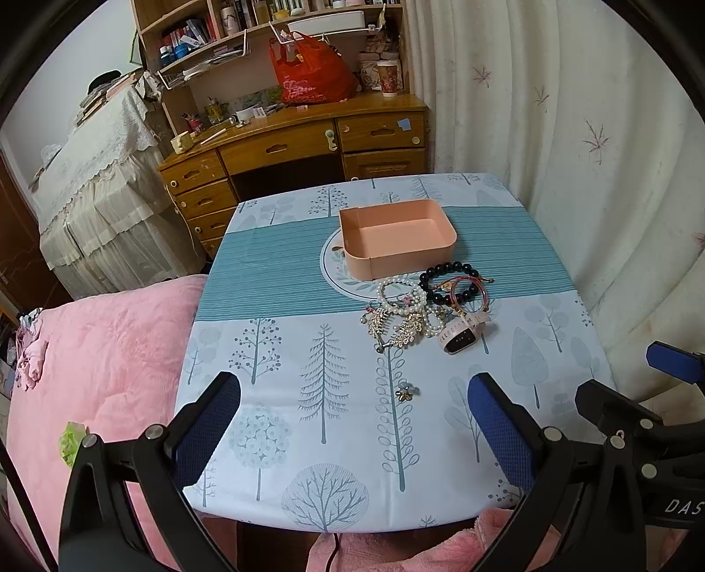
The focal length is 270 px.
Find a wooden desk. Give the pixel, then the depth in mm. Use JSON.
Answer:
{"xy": [300, 145], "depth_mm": 922}

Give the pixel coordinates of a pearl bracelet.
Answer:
(399, 295)

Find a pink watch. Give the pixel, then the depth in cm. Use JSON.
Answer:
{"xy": [461, 337], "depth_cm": 32.8}

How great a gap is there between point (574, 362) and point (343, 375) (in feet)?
1.085

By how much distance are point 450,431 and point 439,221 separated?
340 millimetres

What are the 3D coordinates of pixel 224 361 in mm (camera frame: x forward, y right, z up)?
(365, -187, -94)

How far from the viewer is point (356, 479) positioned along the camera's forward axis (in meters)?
0.253

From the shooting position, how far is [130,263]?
3.867ft

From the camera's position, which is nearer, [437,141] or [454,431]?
[454,431]

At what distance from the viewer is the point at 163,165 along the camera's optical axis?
0.896m

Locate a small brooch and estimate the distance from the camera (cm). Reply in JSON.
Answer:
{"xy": [406, 392], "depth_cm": 30.6}

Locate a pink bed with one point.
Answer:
[88,352]

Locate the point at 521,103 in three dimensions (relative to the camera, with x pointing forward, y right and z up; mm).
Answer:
(358, 343, 393)

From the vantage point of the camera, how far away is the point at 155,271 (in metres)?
1.277

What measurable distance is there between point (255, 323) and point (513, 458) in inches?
15.29

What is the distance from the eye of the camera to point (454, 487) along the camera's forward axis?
0.752 feet

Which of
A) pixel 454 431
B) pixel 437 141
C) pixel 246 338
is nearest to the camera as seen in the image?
pixel 454 431

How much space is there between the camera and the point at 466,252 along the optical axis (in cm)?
42.5

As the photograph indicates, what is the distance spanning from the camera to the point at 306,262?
459 millimetres

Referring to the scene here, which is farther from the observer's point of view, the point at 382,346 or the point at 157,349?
the point at 157,349

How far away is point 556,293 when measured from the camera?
349 millimetres

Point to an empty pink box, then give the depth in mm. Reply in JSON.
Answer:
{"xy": [397, 238], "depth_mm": 463}

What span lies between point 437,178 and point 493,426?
606 mm
